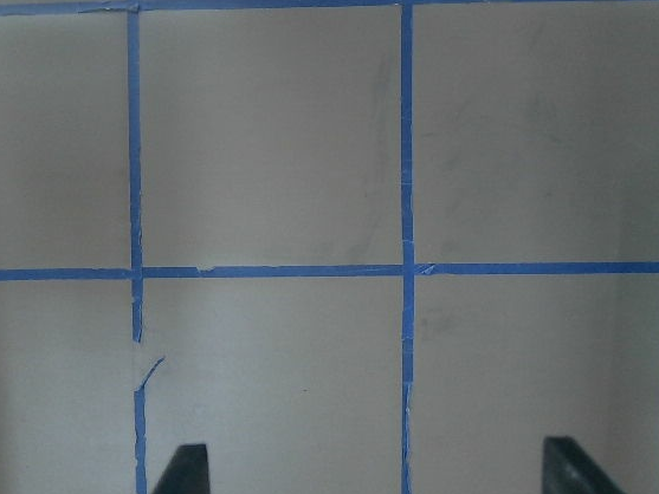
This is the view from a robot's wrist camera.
[request] Give me the range from the camera to pixel [122, 140].
[reply] 19.5 inches.
[request] In this picture, how far from the camera is pixel [342, 398]?
[reply] 19.6 inches.
[request] In three-dimensional space, how far apart are pixel [453, 476] and pixel [221, 452]?
[reply] 8.4 inches.
[request] Give me the depth of pixel [2, 131].
[reply] 19.7 inches.
